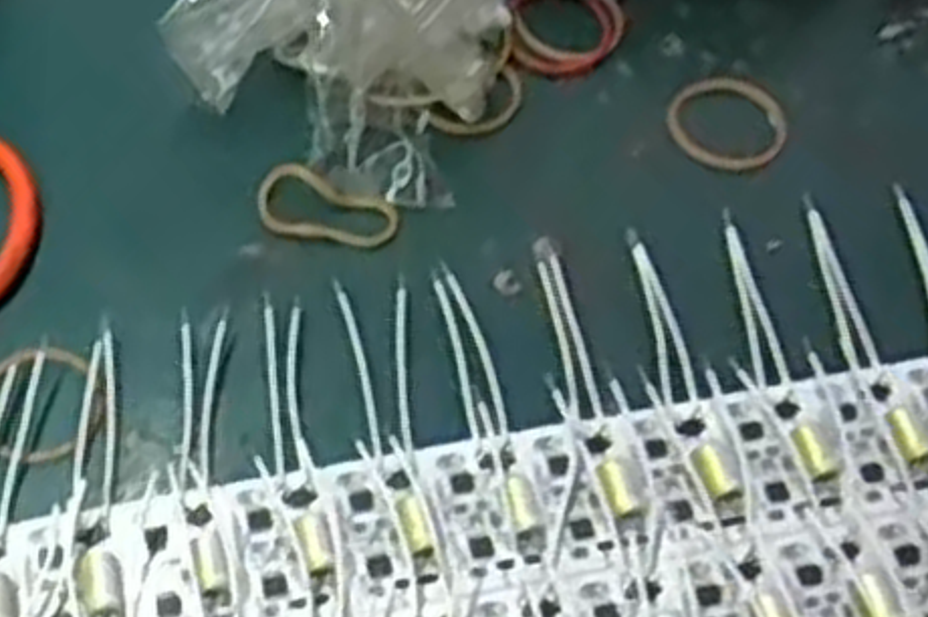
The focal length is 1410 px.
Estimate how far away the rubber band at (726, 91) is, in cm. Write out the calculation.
Edges: (665, 125), (788, 125)
Real size ≈ 3.1 cm
Apparent size = 788 - 665 = 123 px
Depth = focal length × real size / apparent size = 1410 × 3.1 / 123 = 35.5 cm
